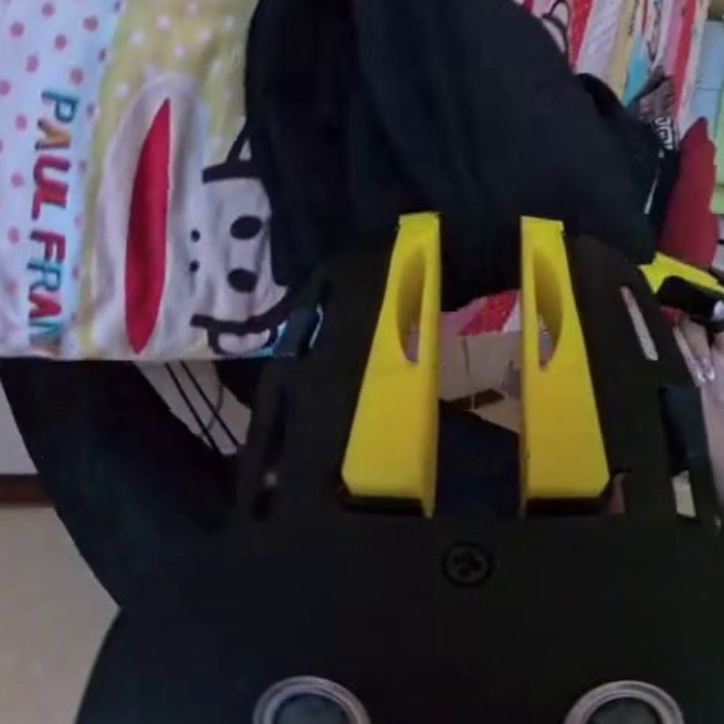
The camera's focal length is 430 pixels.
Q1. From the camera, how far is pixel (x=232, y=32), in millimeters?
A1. 206 millimeters

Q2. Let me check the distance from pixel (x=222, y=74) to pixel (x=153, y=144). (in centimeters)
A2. 5.8 centimeters

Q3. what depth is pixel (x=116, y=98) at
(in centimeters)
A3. 19.2 centimeters

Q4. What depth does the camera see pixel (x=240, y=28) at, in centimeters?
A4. 20.7 centimeters

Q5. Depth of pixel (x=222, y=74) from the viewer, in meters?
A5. 0.217 meters

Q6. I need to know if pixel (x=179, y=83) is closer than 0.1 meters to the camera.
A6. no

